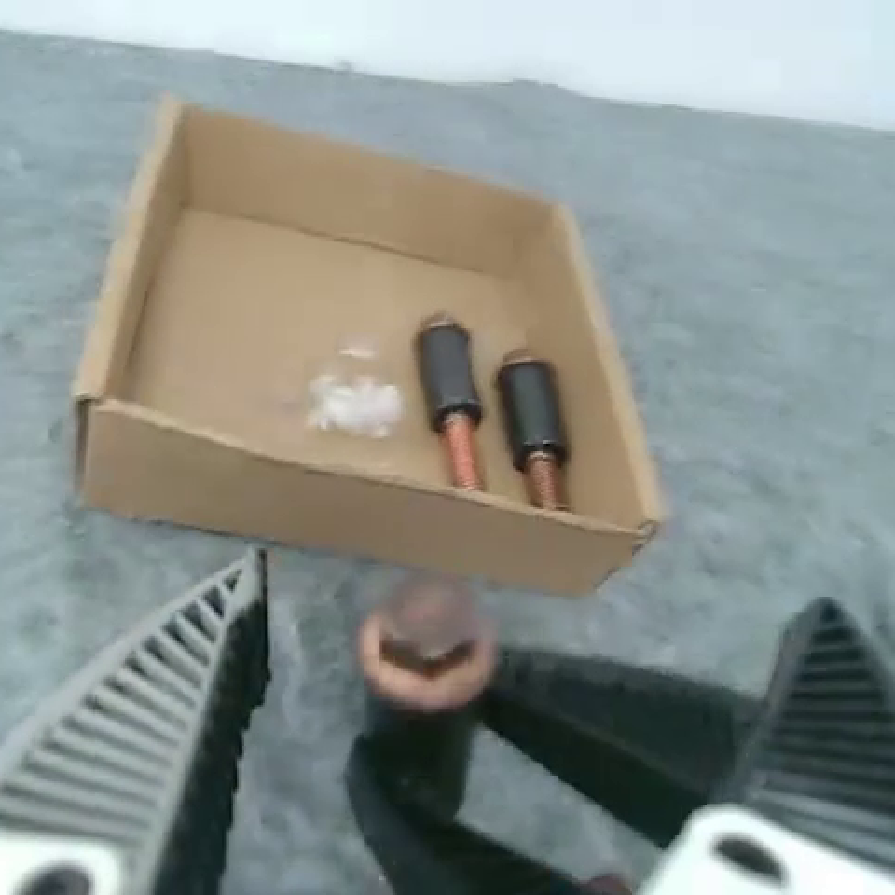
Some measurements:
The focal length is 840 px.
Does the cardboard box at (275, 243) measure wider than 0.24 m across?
no
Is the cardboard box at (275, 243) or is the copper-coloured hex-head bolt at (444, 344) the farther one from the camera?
The cardboard box is further away.
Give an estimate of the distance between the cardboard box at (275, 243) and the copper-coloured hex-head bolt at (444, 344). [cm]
Somewhere around 9.1 cm.
